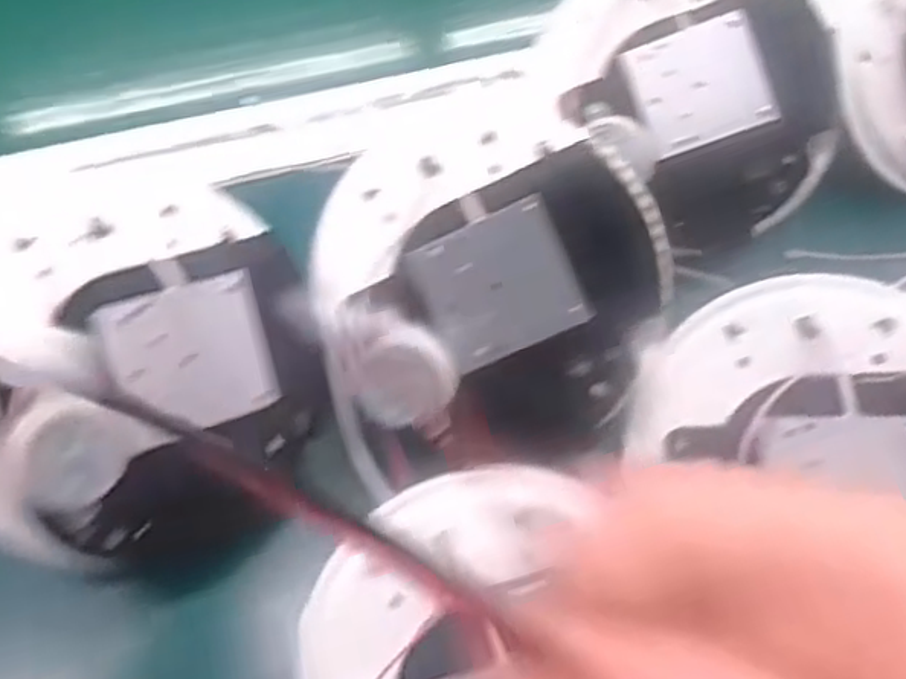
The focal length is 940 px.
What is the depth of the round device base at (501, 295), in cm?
32.5
